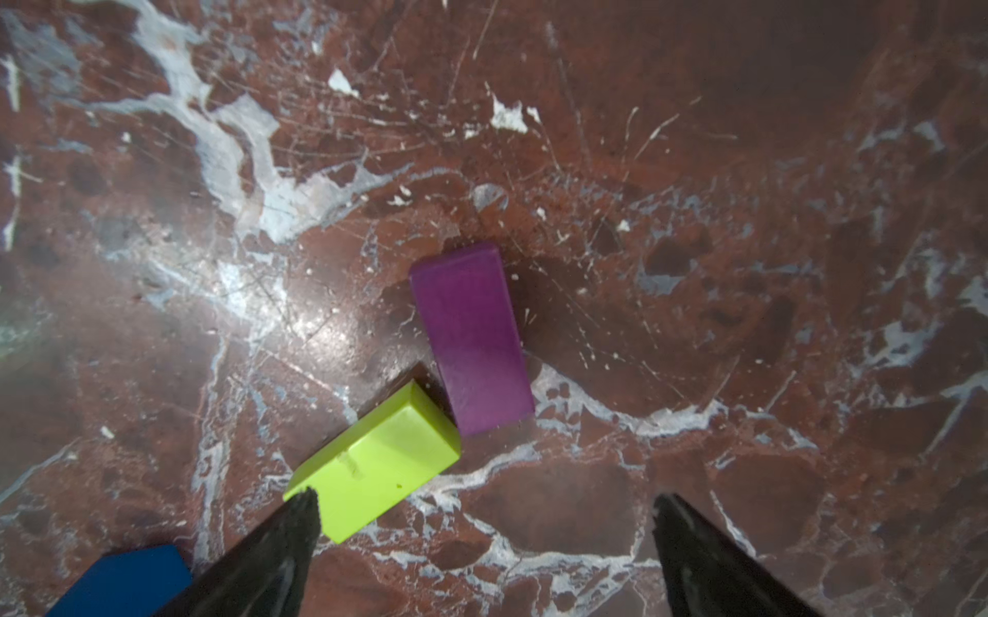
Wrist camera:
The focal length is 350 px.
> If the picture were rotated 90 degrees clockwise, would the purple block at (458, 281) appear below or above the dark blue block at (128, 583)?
below
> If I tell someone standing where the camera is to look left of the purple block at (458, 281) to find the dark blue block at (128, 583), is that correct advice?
yes
